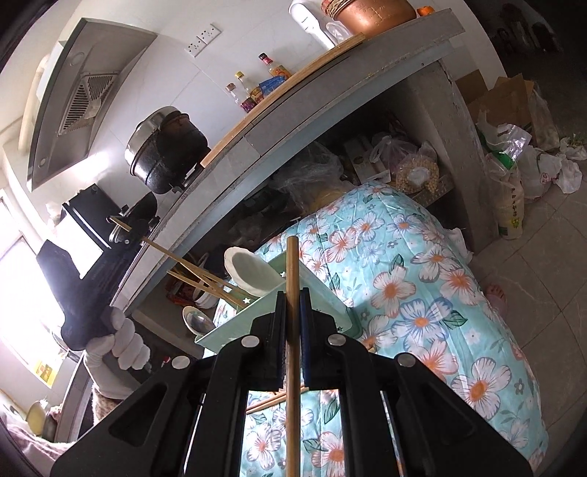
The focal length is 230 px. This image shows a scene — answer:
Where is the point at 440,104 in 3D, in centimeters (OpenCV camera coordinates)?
(36.1, -33.4, 38.0)

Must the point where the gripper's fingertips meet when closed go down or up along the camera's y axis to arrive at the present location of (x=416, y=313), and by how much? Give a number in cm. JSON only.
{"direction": "down", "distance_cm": 4.7}

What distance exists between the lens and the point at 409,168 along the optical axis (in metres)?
0.543

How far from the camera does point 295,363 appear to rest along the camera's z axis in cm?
10.3

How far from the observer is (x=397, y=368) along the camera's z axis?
0.061 metres

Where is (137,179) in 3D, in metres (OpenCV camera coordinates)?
(-0.882, -0.362, 1.047)

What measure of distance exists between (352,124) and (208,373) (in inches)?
37.06

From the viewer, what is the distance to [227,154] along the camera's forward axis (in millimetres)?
436

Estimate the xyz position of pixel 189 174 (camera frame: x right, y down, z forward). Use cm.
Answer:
(-36.8, -24.8, 73.8)

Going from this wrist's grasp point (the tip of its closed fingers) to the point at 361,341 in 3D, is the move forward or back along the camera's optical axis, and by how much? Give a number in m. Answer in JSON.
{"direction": "forward", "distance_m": 0.137}

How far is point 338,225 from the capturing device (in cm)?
44.7

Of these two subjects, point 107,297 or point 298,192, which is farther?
point 298,192

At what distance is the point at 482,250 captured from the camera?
61.0cm

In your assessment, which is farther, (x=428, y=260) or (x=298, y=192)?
(x=298, y=192)

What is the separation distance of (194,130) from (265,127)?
391 mm

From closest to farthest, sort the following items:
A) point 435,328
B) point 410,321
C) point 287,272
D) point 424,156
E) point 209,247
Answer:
point 287,272 < point 435,328 < point 410,321 < point 424,156 < point 209,247

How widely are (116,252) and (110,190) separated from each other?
1.313 metres

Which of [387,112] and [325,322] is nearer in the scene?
[325,322]

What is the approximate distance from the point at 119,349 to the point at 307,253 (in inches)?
14.81

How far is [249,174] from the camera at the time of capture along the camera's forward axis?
18.90 inches

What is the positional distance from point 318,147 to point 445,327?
21.38 inches

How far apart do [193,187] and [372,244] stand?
0.404 metres

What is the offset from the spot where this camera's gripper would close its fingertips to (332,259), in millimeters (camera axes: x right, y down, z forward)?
(73, -6, 270)

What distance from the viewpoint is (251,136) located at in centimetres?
41.5

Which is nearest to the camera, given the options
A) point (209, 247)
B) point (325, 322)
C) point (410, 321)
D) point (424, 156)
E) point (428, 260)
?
point (325, 322)

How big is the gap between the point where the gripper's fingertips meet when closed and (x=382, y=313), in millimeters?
194

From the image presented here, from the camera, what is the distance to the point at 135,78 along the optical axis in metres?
0.720
